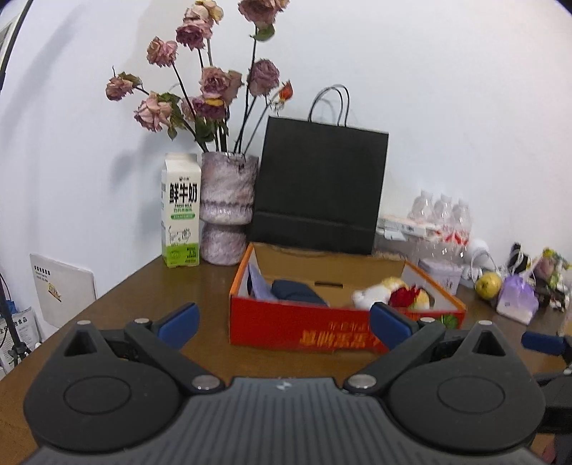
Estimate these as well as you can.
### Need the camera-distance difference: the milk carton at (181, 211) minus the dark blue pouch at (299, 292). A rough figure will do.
10 centimetres

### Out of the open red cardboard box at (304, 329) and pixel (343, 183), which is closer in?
The open red cardboard box at (304, 329)

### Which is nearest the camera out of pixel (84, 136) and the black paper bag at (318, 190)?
The black paper bag at (318, 190)

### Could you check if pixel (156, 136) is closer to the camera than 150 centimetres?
Yep

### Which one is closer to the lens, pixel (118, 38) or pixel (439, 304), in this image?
Pixel (439, 304)

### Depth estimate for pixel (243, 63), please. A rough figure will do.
56 centimetres

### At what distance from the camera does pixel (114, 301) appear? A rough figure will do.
35 centimetres

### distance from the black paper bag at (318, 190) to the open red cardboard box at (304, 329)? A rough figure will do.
30 centimetres

